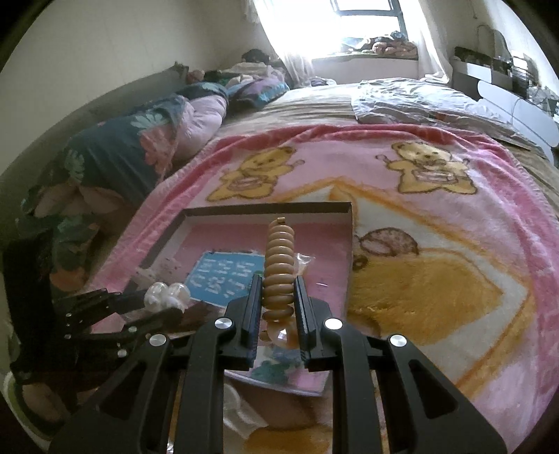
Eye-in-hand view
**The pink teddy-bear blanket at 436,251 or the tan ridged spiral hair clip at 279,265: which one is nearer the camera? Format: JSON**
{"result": "tan ridged spiral hair clip"}

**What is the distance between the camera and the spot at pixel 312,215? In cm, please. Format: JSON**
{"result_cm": 29.3}

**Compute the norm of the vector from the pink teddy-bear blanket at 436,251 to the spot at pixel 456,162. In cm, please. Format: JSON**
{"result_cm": 26.5}

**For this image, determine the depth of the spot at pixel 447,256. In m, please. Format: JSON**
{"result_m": 0.200}

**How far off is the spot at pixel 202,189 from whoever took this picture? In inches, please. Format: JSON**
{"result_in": 19.5}

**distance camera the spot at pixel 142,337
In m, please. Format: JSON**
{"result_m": 0.121}

